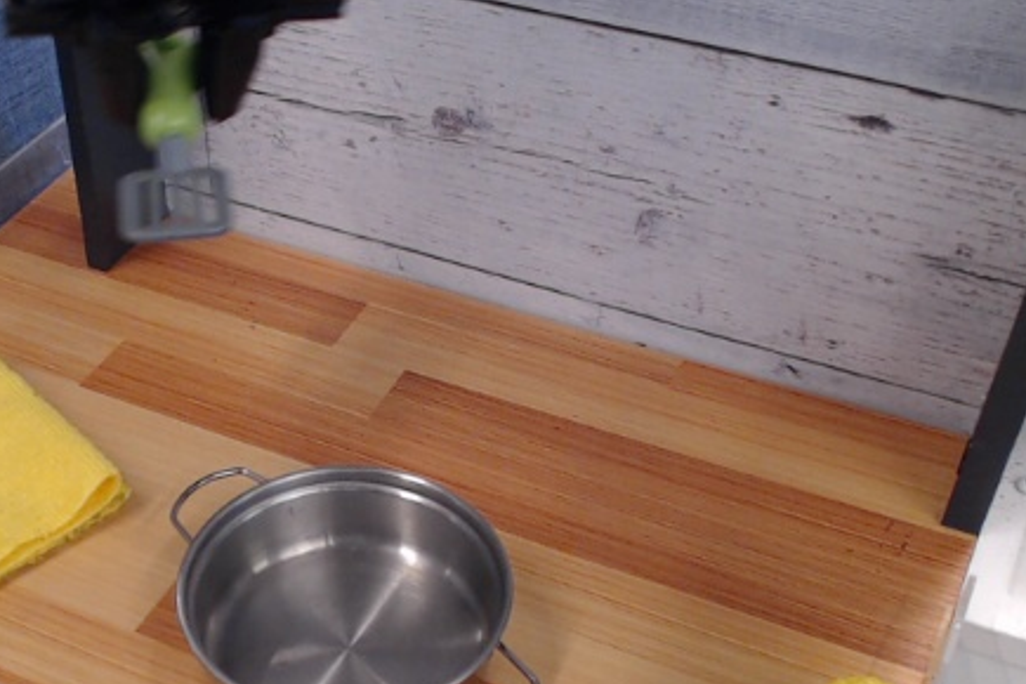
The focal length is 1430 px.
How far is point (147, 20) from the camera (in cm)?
42.2
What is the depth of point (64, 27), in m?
0.42
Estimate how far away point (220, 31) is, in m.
0.42
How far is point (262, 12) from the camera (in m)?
0.42
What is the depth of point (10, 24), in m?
0.41
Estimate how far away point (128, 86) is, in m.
0.44
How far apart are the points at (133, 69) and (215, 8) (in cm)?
3.1
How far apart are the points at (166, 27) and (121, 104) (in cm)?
3.1
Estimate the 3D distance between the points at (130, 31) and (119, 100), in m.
0.03
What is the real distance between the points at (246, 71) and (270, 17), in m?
0.02
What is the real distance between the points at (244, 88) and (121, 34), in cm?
4.8
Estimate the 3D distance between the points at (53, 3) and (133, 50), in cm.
2.6
